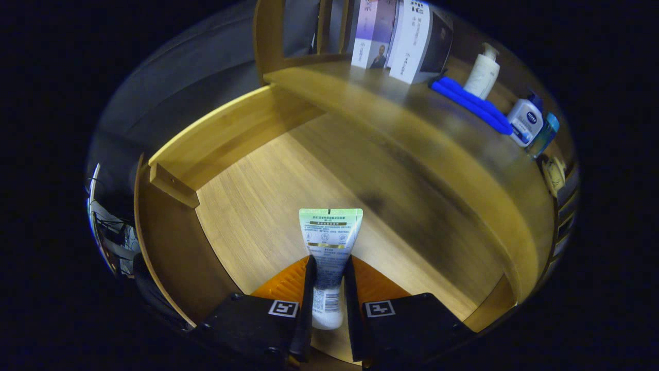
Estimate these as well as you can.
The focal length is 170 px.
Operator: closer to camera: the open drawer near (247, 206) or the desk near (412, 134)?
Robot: The desk.
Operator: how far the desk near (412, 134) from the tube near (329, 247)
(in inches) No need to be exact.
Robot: 4 inches.
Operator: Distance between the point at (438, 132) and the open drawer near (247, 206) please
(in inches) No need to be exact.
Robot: 9 inches.
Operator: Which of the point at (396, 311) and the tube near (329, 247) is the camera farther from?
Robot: The tube near (329, 247).
